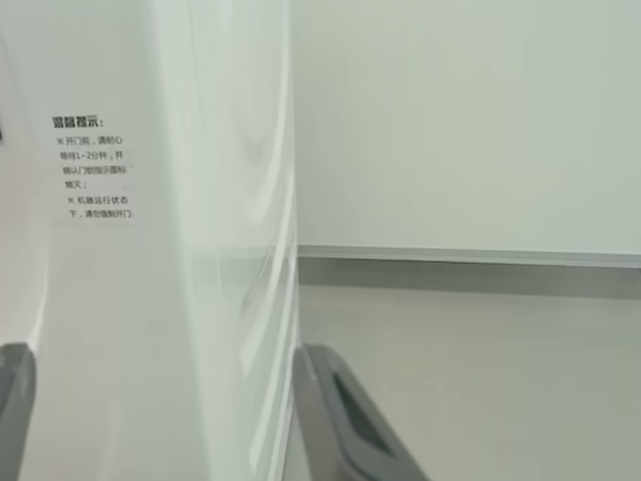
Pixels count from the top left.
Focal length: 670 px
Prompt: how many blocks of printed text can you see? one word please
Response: one

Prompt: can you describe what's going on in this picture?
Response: a glossy white appliance fills the left side, with a small block of dark chinese text printed on it. to the right there's a plain pale surface above a greyish one, with a thin ledge between them. grey gripper fingers poke in at the bottom.

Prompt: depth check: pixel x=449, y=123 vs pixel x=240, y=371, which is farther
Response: Pixel x=449, y=123

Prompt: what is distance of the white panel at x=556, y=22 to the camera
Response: 88.1 cm

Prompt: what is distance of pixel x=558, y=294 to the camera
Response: 108.6 cm

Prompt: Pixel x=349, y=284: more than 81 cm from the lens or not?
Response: Yes

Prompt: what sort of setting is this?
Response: it's a plain, pale indoor space right next to a shiny white machine.

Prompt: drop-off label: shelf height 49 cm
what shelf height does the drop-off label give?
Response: 49 cm

